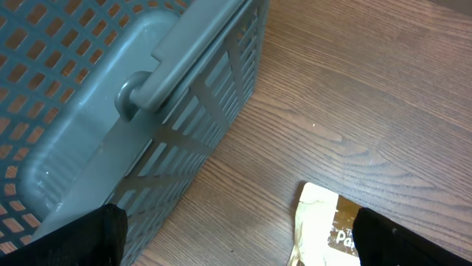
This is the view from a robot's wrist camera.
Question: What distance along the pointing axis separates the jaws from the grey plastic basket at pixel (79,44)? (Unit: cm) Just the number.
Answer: 27.9

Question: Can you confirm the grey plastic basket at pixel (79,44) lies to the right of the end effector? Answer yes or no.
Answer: no

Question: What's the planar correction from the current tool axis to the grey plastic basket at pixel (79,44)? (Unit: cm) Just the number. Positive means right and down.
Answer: -21.9, -3.8

